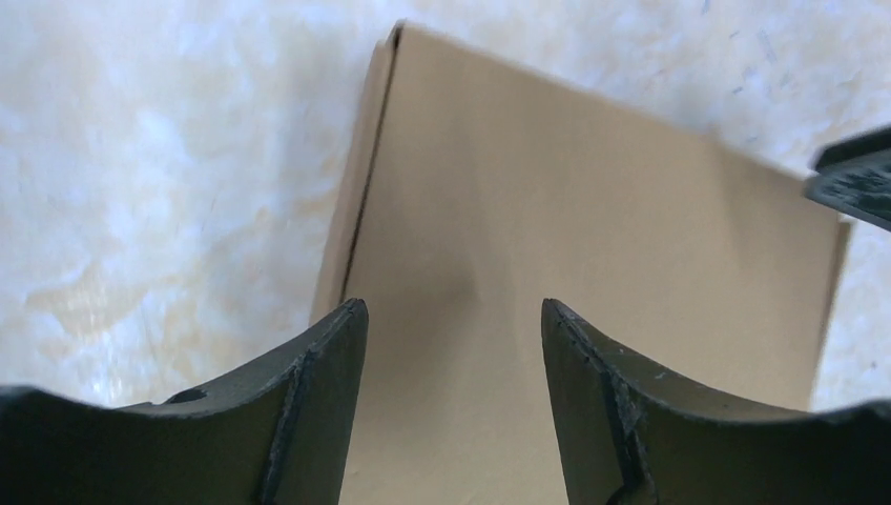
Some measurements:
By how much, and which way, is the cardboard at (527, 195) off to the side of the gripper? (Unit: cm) About 3.0 cm to the right, I think.
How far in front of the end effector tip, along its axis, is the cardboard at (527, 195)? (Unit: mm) 53 mm from the fingertips.
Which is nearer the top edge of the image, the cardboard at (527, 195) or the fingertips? The cardboard at (527, 195) is closer to the top edge than the fingertips.
